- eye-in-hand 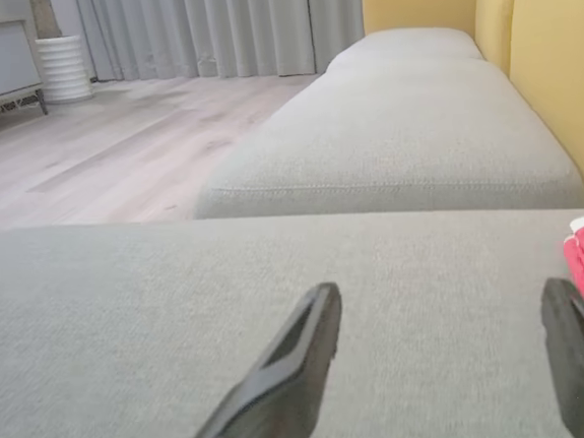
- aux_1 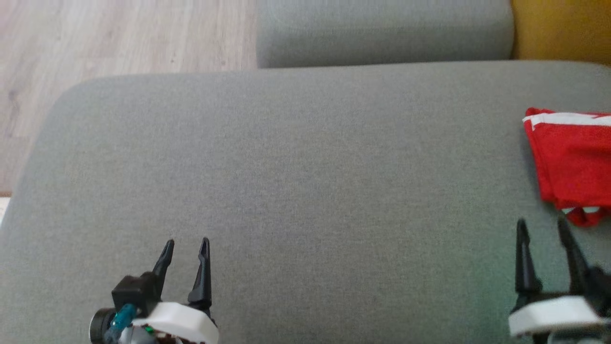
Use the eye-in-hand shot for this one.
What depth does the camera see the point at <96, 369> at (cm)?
About 30.9 cm.

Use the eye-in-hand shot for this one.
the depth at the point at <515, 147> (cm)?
About 69.1 cm.

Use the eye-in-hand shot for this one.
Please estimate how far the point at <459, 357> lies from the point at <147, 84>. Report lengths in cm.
About 403.4 cm.

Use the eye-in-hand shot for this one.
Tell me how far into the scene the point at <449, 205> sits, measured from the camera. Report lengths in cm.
About 64.1 cm.

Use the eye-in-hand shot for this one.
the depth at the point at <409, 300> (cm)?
About 31.5 cm.

